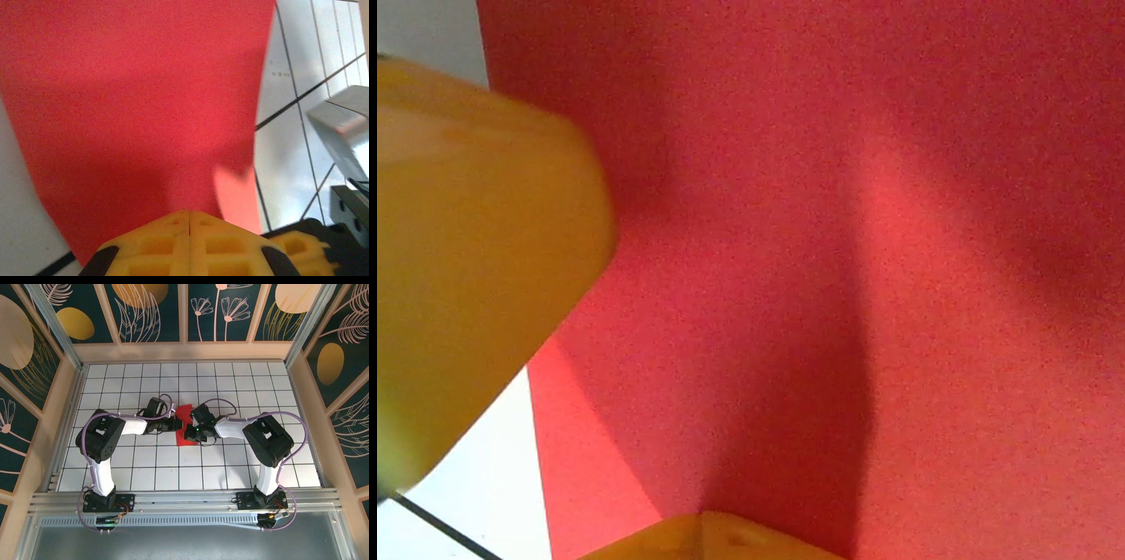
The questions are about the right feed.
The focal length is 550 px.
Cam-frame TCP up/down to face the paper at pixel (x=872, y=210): Up.
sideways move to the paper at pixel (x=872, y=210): 2 cm to the right.
